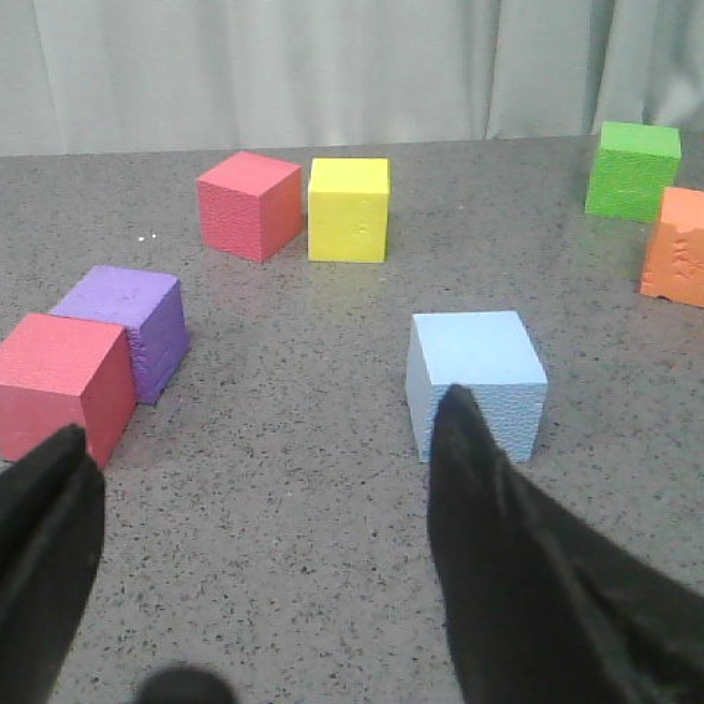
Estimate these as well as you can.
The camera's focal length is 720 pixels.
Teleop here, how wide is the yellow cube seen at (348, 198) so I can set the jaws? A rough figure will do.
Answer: It's about 60 mm across.
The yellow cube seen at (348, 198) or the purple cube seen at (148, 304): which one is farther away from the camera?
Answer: The yellow cube is farther.
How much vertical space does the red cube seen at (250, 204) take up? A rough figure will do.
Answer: I'd say 60 mm.
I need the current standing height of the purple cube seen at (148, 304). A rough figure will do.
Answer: It stands 59 mm high.
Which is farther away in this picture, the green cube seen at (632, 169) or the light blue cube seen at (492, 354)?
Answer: It would be the green cube.
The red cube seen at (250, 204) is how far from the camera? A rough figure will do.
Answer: Roughly 545 mm from the viewpoint.
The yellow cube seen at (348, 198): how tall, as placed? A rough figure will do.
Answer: It stands 62 mm high.
